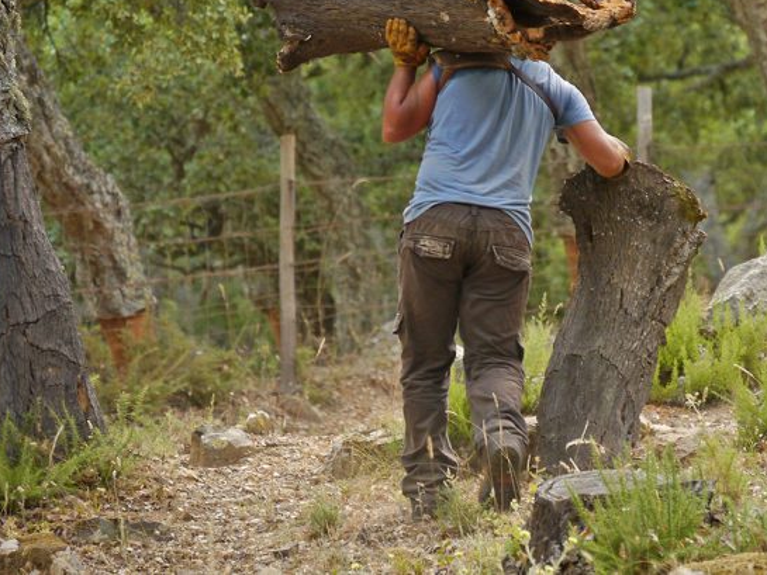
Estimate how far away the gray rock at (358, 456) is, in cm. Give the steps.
Opposite edges: (324, 467), (401, 441)
Real size ≈ 40.2 cm
Size in pixels = sqrt((401 - 324)^2 + (467 - 441)^2) = 81 px
Focal length ≈ 2940 px
Depth = focal length * real size / size in pixels = 2940 * 40.2 / 81 = 1459.1 cm
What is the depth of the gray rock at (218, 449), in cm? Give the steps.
Opposite edges: (190, 444), (255, 447)
Real size ≈ 35.2 cm
Size in pixels = sqrt((255 - 190)^2 + (447 - 444)^2) = 65 px
Depth = focal length * real size / size in pixels = 2940 * 35.2 / 65 = 1592.1 cm
